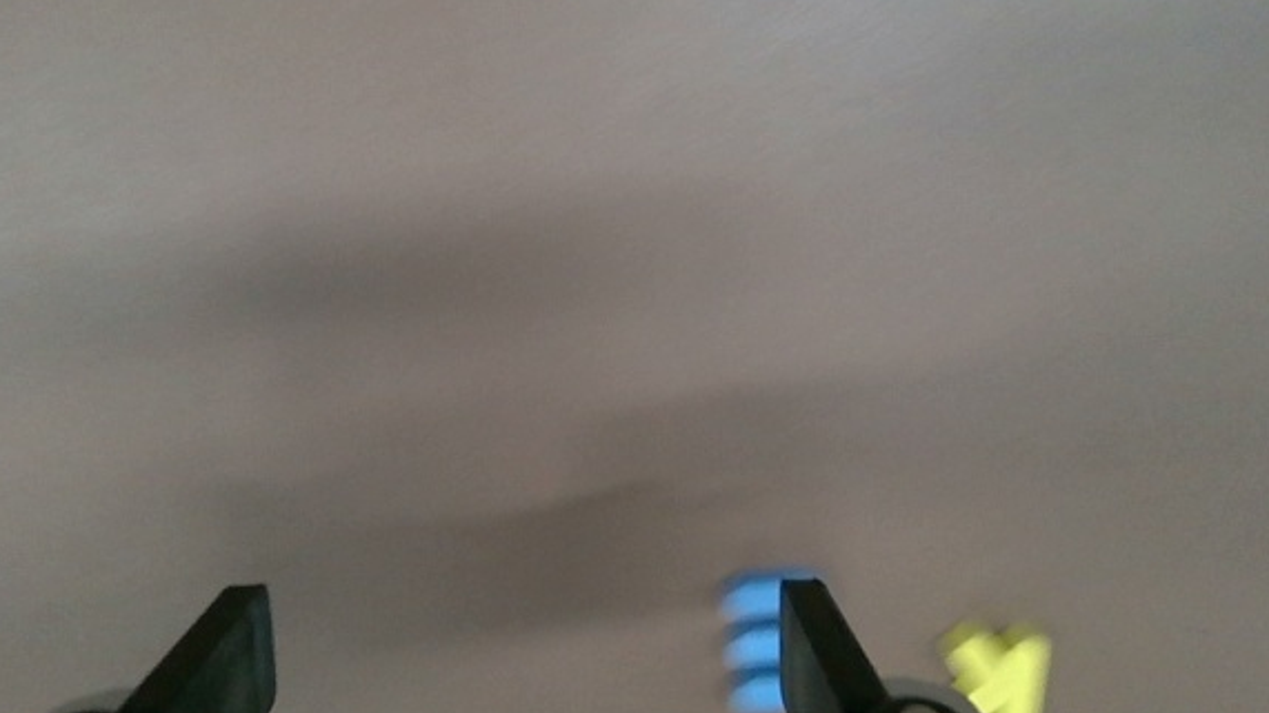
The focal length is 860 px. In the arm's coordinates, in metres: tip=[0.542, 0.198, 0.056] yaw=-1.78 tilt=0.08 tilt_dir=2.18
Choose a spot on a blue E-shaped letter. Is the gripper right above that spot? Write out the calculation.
Blue E-shaped letter: at (756, 640)
Going straight down, the gripper lands at: (555, 464)
Error right in the picture ≈ 0.054 m
Error up in the picture ≈ -0.052 m
Picture right, in the arm's axes = (cos(yaw), sin(yaw)) = (cos(-1.78), sin(-1.78)) = (-0.208, -0.978)
Picture up, in the arm's axes = (-sin(yaw), cos(yaw)) = (0.978, -0.208)
Move = error right × picture right + error up × picture up = 0.054 × (-0.208, -0.978) + (-0.052) × (0.978, -0.208) = (-0.062, -0.042) m
Goal = tip + move = (0.542, 0.198) + (-0.062, -0.042) = (0.480, 0.156) m
Length of the move = √((-0.062)² + (-0.042)²) = 0.075 m
Lined up (within 0.02 m)? 0.075 ≥ 0.02, so no
